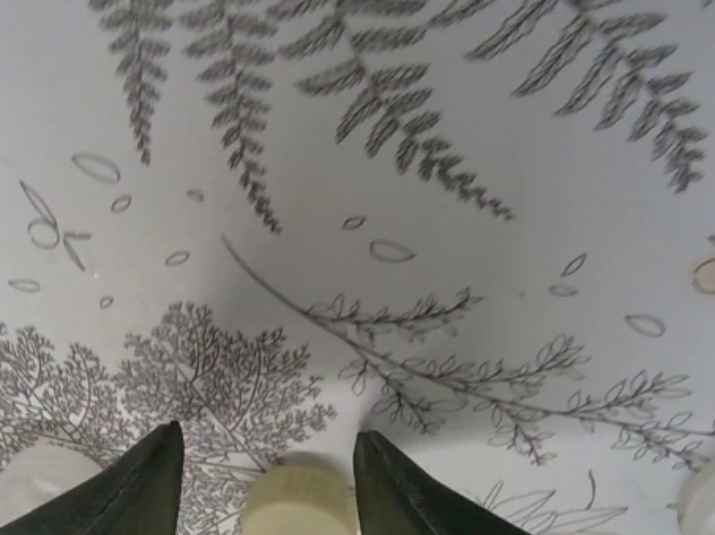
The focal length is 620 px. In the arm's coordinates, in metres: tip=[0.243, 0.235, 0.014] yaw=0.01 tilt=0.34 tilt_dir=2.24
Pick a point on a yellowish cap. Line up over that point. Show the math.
Yellowish cap: at (300, 518)
Spot straight below the gripper: (270, 429)
Offset right in the picture ≈ 0.010 m
Offset up in the picture ≈ -0.020 m
Picture right, in the arm's axes = (cos(yaw), sin(yaw)) = (cos(0.01), sin(0.01)) = (1.000, 0.010)
Picture up, in the arm's axes = (-sin(yaw), cos(yaw)) = (-0.010, 1.000)
Move = offset right × picture right + offset up × picture up = 0.010 × (1.000, 0.010) + (-0.020) × (-0.010, 1.000) = (0.010, -0.020) m
Target = tip + move = (0.243, 0.235) + (0.010, -0.020) = (0.253, 0.215) m
Distance to move = √(0.010² + (-0.020)²) = 0.022 m
Already lined up (within 0.02 m)? 0.022 ≥ 0.02, so no
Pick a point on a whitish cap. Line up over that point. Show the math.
Whitish cap: at (32, 477)
Spot straight below the gripper: (270, 429)
Offset right in the picture ≈ -0.067 m
Offset up in the picture ≈ -0.026 m
Picture right, in the arm's axes = (cos(yaw), sin(yaw)) = (cos(0.01), sin(0.01)) = (1.000, 0.010)
Picture up, in the arm's axes = (-sin(yaw), cos(yaw)) = (-0.010, 1.000)
Move = offset right × picture right + offset up × picture up = -0.067 × (1.000, 0.010) + (-0.026) × (-0.010, 1.000) = (-0.067, -0.027) m
Target = tip + move = (0.243, 0.235) + (-0.067, -0.027) = (0.176, 0.208) m
Distance to move = √((-0.067)² + (-0.027)²) = 0.072 m
Already lined up (within 0.02 m)? 0.072 ≥ 0.02, so no
